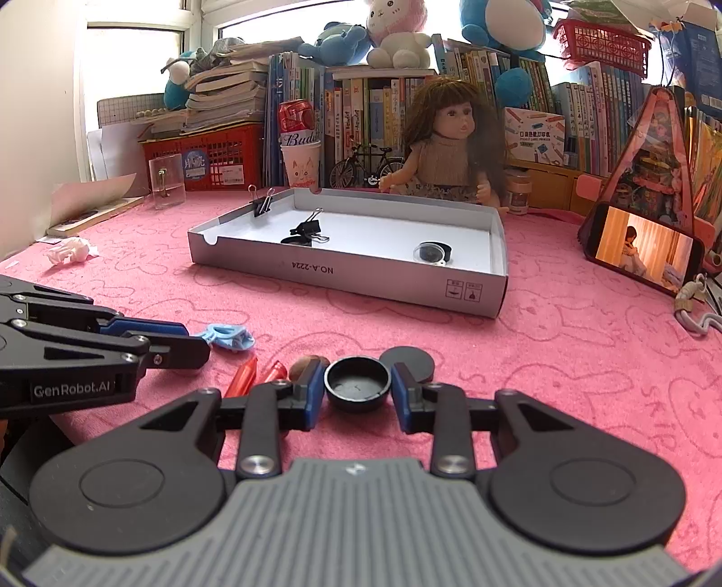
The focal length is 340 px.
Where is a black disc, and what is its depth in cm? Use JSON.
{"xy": [419, 363], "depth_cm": 19.3}
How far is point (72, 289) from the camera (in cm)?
28.3
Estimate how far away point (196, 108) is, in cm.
64.2
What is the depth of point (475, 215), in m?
0.429
